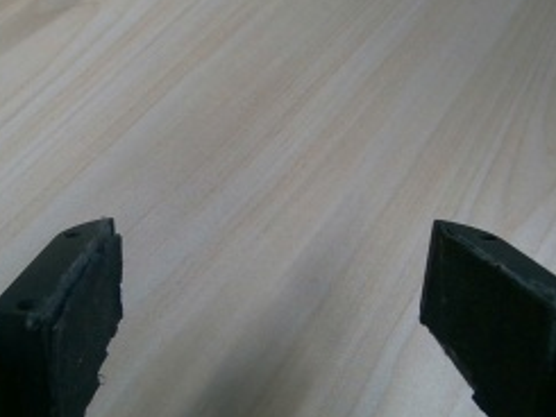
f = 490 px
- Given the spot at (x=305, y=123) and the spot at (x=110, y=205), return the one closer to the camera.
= spot at (x=110, y=205)
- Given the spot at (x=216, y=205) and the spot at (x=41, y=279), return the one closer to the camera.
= spot at (x=41, y=279)
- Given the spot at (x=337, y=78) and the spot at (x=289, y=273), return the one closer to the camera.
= spot at (x=289, y=273)
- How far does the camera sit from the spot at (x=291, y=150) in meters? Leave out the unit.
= 0.170
